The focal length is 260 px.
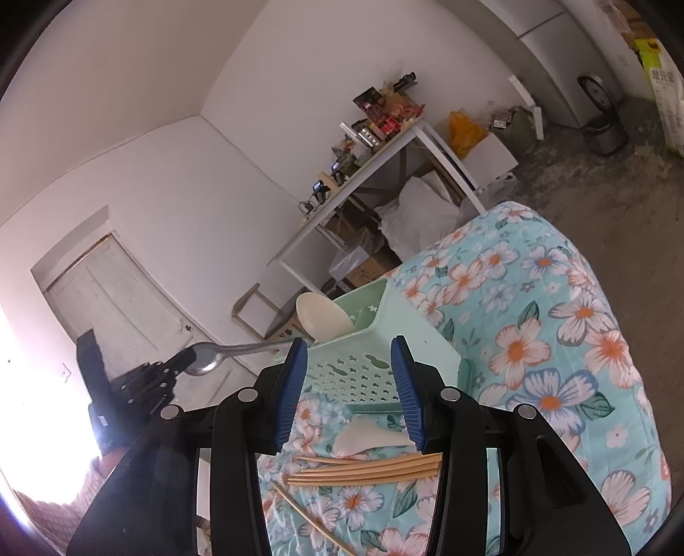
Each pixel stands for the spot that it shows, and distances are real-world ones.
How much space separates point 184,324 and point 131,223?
0.954 metres

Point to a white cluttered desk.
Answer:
[376,146]

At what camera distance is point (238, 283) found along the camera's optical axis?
1.978 m

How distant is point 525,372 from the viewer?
0.595 feet

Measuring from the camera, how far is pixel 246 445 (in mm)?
56

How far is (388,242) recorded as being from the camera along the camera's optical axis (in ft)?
5.195

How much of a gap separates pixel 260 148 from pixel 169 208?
1.191 meters

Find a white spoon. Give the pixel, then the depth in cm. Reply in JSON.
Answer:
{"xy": [368, 434], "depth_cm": 27.5}

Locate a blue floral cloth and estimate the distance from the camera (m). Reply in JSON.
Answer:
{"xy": [535, 351], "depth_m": 0.186}

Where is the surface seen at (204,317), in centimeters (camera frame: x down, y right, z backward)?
(26.8, -107.0, -171.6)

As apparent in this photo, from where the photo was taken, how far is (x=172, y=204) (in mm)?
1820

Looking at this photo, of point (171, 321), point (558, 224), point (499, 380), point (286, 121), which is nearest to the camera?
point (499, 380)

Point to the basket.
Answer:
[385,338]

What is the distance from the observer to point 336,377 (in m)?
0.275

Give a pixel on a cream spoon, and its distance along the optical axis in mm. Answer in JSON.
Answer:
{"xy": [321, 319], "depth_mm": 236}

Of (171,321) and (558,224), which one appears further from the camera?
(171,321)

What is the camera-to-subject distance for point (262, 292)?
2.051 metres

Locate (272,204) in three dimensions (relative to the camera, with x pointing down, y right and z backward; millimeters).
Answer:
(-793, -794, -2539)

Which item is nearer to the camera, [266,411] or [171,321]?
[266,411]

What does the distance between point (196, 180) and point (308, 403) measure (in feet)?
8.037

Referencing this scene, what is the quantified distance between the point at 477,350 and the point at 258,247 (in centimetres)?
222.3

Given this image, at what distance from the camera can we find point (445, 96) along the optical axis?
5.242ft
